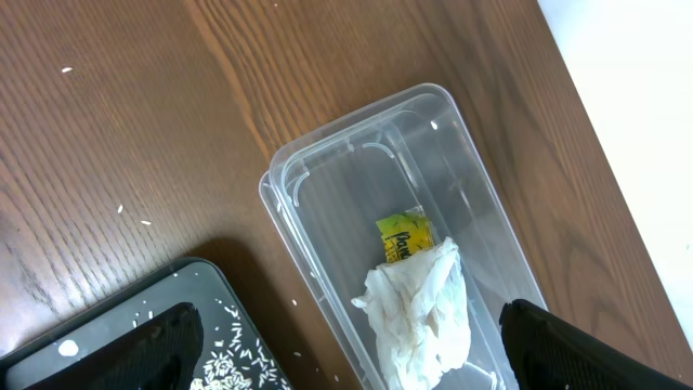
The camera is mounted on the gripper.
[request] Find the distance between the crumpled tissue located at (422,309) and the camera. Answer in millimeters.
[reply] I'd say 300 millimeters.
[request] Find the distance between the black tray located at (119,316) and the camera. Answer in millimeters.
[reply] I'd say 269 millimeters.
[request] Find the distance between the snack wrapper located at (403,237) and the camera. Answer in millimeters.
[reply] I'd say 313 millimeters.
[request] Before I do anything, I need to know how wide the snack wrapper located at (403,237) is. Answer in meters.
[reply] I'd say 0.045 meters.
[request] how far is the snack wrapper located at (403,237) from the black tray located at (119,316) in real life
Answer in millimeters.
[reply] It comes to 237 millimeters.
